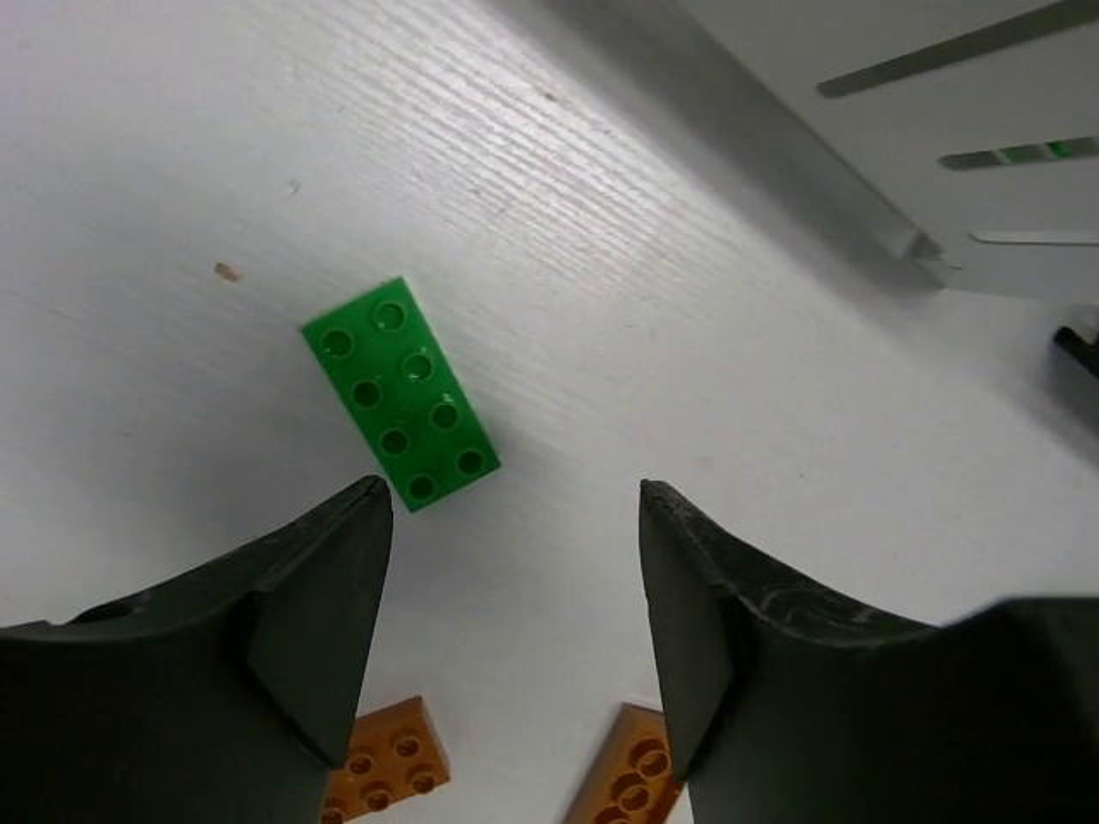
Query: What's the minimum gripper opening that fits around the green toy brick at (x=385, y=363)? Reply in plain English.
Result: It measures about 3.1 cm.
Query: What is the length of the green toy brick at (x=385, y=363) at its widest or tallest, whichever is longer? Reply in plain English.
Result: My estimate is 6.2 cm.
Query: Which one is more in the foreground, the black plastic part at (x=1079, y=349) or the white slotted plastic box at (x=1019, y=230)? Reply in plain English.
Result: Should be the white slotted plastic box.
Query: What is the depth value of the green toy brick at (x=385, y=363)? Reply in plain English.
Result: About 19.0 cm.
